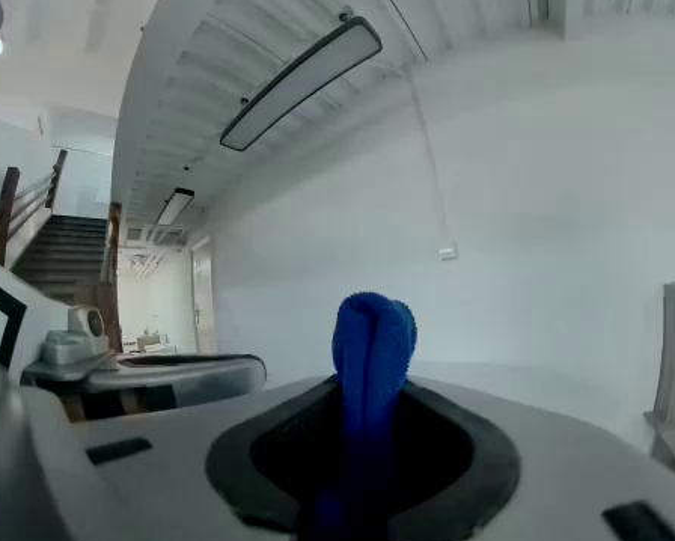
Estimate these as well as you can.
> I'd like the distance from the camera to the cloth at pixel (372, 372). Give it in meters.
0.088
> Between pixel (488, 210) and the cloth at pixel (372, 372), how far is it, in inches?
45.2
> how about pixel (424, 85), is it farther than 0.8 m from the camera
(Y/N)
Y
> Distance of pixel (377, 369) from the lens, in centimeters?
8.8
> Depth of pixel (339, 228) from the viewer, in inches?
60.4
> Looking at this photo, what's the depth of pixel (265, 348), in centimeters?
216.9
